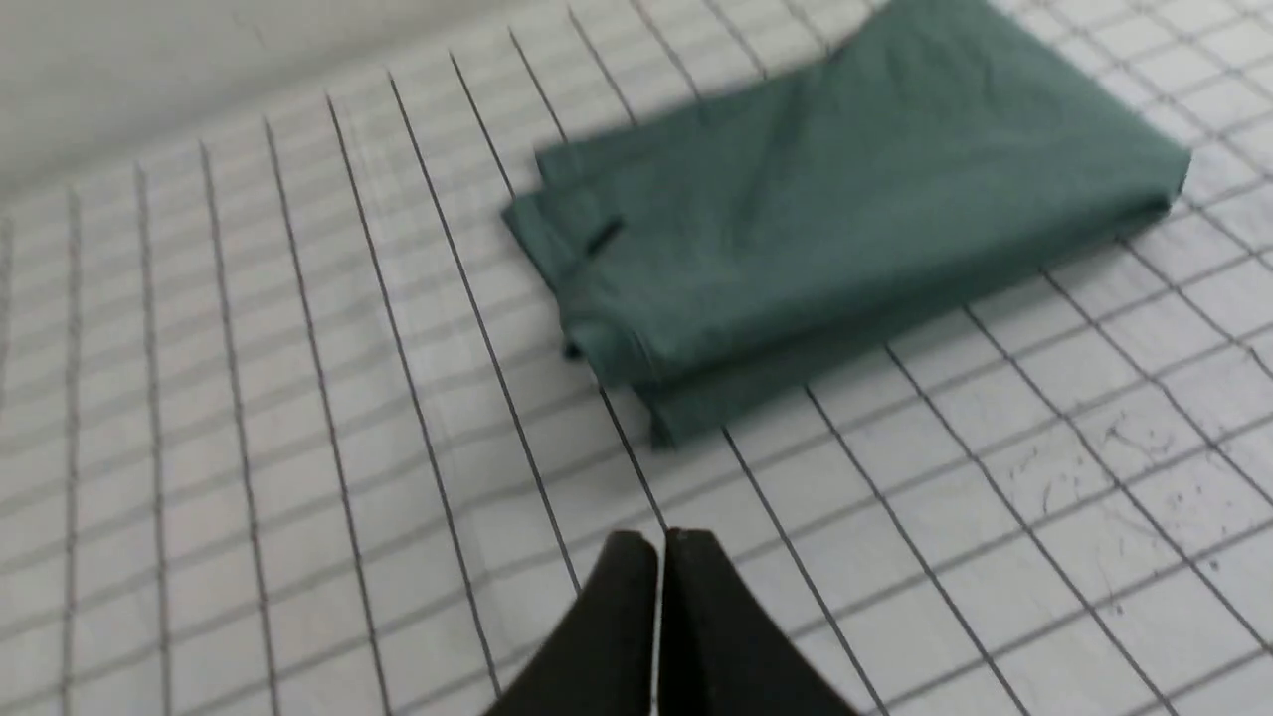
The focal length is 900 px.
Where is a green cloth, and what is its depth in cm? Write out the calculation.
Location: (753, 232)
Opposite edges: (561, 321), (1084, 76)
Size in pixels = √((1084 − 561)² + (321 − 76)²) = 578 px
Real size ≈ 32.0 cm
Depth = focal length × real size / size in pixels = 900 × 32.0 / 578 = 49.8 cm
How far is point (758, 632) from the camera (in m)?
0.09
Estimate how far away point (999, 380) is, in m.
0.44
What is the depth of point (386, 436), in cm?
48.3
